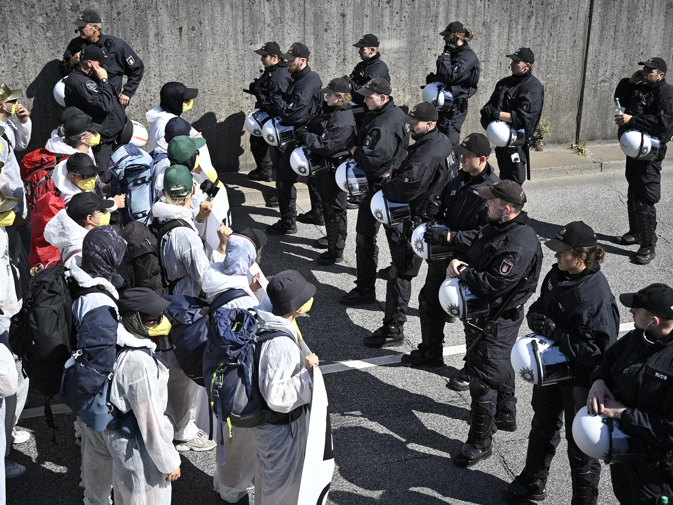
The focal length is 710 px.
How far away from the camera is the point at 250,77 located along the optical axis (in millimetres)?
10399

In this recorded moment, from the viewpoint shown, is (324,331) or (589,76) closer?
(324,331)

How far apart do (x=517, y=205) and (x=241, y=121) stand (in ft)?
21.2

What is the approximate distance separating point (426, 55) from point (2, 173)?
6759 millimetres

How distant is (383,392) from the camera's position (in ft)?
20.0

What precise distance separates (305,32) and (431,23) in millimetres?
2013

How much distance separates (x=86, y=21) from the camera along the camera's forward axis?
889cm

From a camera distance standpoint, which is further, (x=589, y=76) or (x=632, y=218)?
(x=589, y=76)

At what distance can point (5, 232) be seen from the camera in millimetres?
5525

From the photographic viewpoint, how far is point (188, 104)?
7860mm

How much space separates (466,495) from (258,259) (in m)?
2.24

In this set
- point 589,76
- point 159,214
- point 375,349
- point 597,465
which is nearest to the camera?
point 597,465

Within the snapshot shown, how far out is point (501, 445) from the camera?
17.9 feet

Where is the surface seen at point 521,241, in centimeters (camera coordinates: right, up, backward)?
(131, 8, -501)

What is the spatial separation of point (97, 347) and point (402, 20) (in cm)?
829

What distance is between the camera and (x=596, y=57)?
11.8m

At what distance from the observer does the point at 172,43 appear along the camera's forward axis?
32.6 feet

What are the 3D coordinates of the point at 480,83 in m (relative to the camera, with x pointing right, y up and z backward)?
(2.31, 2.71, -11.35)

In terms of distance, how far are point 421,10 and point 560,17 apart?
2.41m

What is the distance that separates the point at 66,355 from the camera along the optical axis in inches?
169

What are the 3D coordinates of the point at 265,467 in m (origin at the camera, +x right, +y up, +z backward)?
(-0.42, -1.28, -4.27)

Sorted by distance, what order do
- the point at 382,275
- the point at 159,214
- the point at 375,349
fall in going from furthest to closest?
the point at 382,275 > the point at 375,349 > the point at 159,214

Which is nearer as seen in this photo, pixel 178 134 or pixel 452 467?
pixel 452 467
